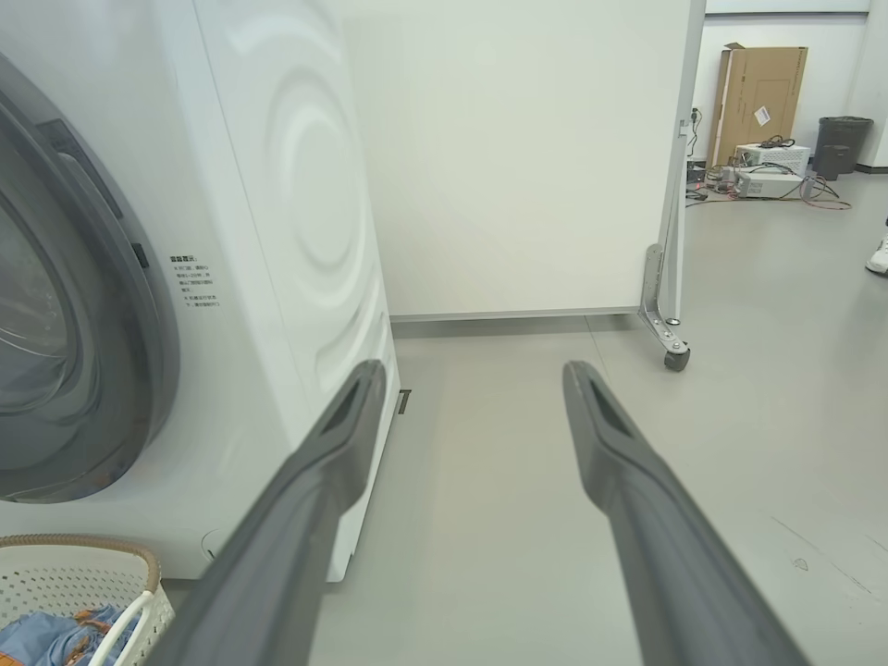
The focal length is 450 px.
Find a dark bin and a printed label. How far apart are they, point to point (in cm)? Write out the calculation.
Dark bin: pixel (845, 128), depth: about 226.2 cm
Printed label: pixel (195, 283), depth: about 36.2 cm
Difference across the image: about 254.0 cm
Depth difference = 226.2 - 36.2 = 190.0 cm
Straight-line distance = sqrt(difference across the image^2 + depth difference^2) = sqrt(254.0^2 + 190.0^2) = 317.2 cm
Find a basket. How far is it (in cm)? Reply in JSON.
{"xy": [60, 574], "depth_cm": 53.5}
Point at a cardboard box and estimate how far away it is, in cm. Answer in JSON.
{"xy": [758, 84], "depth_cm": 241.6}
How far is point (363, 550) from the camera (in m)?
0.65
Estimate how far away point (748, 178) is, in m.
2.08
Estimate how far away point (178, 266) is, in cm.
35.6
